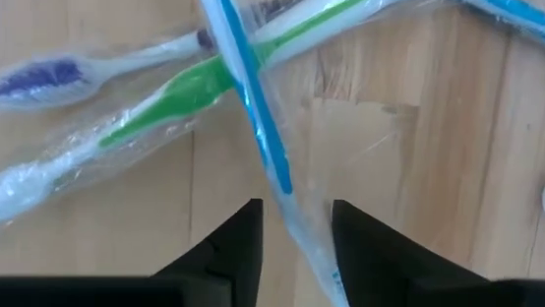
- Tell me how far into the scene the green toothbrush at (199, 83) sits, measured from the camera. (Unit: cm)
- 9.2 centimeters
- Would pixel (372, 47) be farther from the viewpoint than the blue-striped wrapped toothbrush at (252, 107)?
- Yes
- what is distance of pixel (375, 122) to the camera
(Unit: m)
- 0.125 meters
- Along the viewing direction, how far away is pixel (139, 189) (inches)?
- 4.6 inches
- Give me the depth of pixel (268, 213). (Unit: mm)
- 126 millimeters
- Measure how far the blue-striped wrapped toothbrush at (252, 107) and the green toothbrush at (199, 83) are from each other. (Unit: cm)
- 1.7 centimeters
